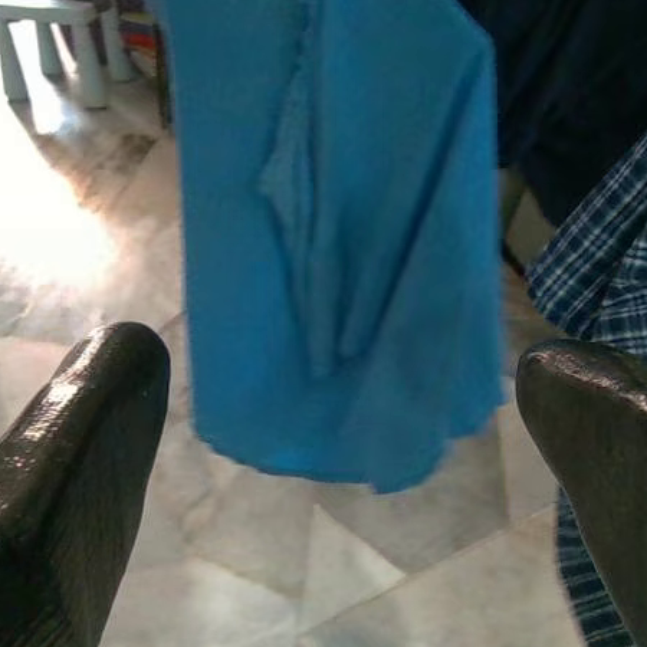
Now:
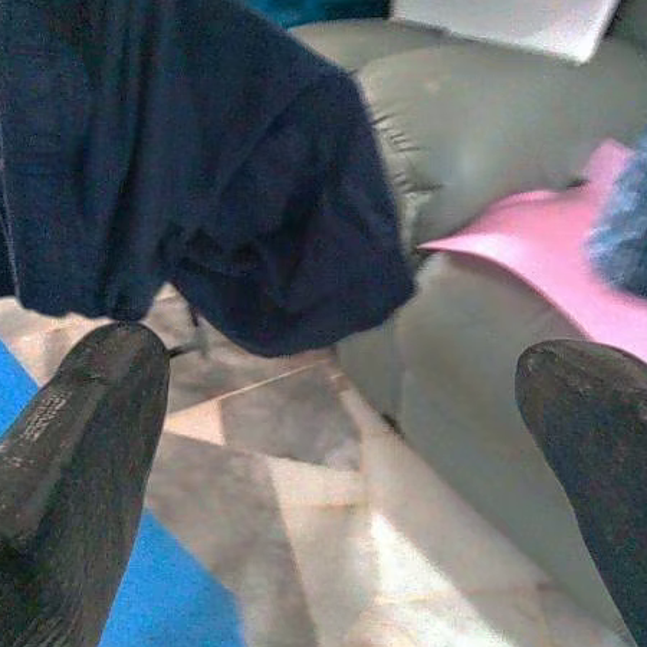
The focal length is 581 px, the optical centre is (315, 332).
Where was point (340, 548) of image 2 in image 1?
hidden
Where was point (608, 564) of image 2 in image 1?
on the gripper
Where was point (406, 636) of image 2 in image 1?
hidden
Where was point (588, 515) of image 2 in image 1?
on the gripper
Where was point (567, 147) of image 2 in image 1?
out of view
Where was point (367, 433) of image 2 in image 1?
hidden
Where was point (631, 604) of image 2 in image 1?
on the gripper
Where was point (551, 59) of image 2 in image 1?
out of view
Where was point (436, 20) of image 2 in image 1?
out of view
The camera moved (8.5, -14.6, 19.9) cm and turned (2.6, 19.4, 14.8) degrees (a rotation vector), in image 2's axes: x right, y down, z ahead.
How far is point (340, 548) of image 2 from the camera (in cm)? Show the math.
Same point in image 1: hidden, so can't triangulate
Estimated depth: about 88.2 cm
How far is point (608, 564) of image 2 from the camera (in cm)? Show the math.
Same point in image 1: it moves with the camera, so can't triangulate
Estimated depth: about 8.0 cm
